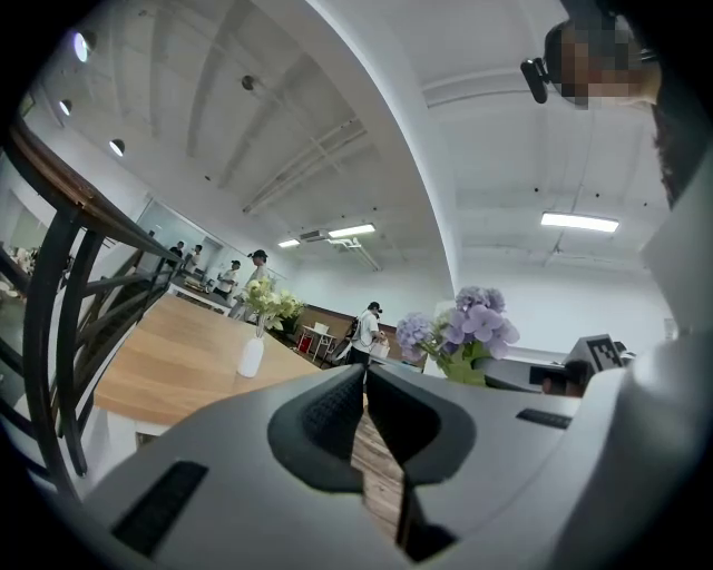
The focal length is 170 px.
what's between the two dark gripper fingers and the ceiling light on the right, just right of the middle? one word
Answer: flowers
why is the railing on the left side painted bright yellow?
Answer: it isn't yellow, it's black and brown
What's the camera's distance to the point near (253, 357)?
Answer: The camera is 42 centimeters from the point near (253, 357).
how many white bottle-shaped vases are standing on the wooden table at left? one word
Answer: one
